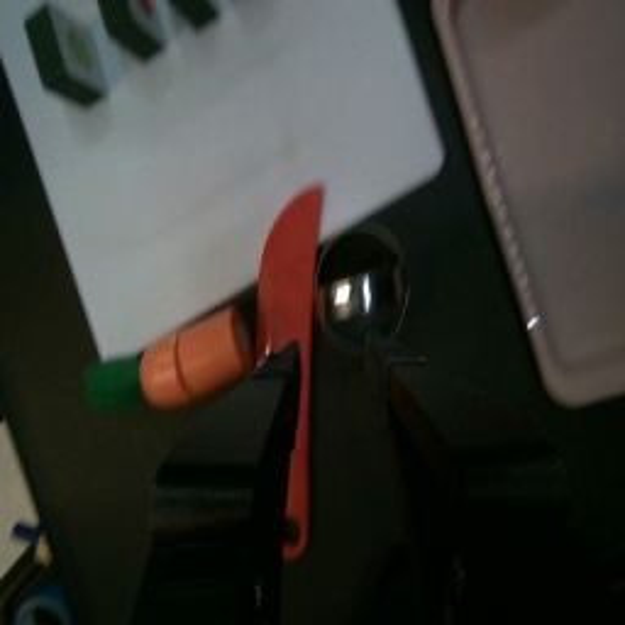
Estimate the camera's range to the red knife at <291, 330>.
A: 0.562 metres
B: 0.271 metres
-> B
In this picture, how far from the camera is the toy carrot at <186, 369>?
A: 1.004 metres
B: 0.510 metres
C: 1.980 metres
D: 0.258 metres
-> D
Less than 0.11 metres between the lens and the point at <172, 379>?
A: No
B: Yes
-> A
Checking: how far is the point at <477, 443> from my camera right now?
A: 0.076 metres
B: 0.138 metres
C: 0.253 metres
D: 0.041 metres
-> A
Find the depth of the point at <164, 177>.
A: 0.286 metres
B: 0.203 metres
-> A
